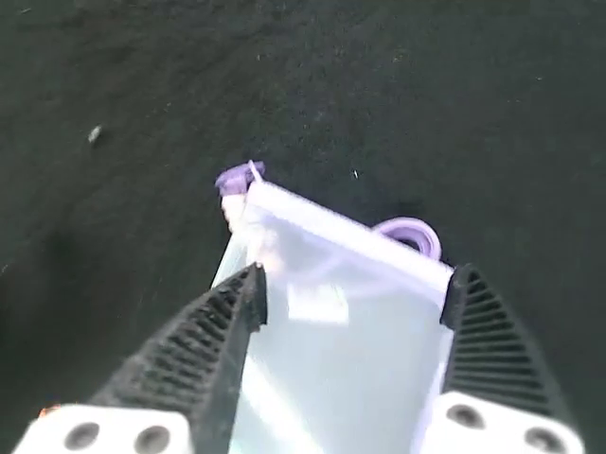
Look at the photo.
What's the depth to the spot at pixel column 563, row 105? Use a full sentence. From where the picture was taken, the spot at pixel column 563, row 105 is about 25.7 cm away.
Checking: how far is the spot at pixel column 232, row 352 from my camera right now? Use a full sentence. The spot at pixel column 232, row 352 appears at a camera distance of 10.2 cm.
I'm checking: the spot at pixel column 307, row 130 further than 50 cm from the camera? no
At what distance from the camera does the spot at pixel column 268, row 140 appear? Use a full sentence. The depth of the spot at pixel column 268, row 140 is 22.8 cm.
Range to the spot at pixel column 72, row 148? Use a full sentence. Along the camera's viewing axis, the spot at pixel column 72, row 148 is 21.1 cm out.
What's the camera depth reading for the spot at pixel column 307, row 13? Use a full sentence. Along the camera's viewing axis, the spot at pixel column 307, row 13 is 23.9 cm out.
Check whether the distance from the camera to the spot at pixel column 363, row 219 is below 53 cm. yes
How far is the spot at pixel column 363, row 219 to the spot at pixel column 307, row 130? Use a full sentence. The spot at pixel column 363, row 219 and the spot at pixel column 307, row 130 are 5.7 cm apart.
